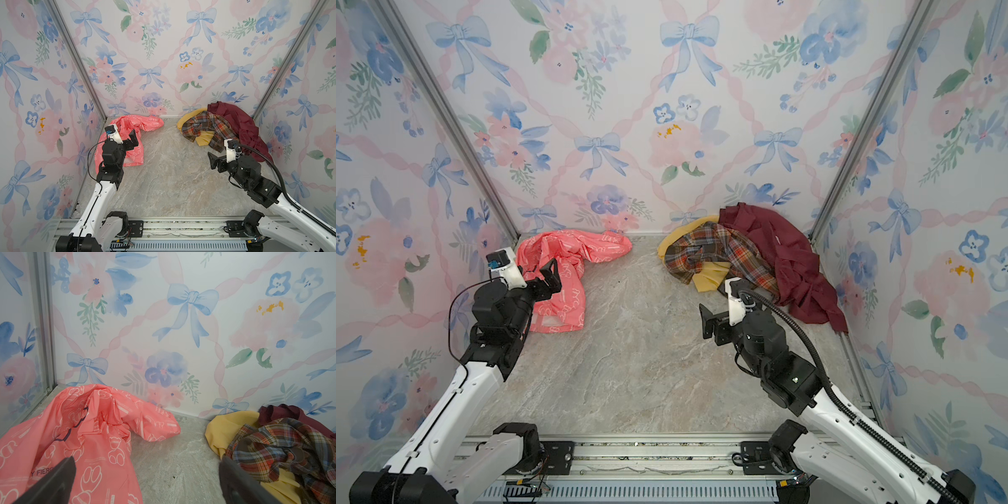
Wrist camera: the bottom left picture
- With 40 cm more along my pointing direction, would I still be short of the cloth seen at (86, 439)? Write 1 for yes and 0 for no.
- 0
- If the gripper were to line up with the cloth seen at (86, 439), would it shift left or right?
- left
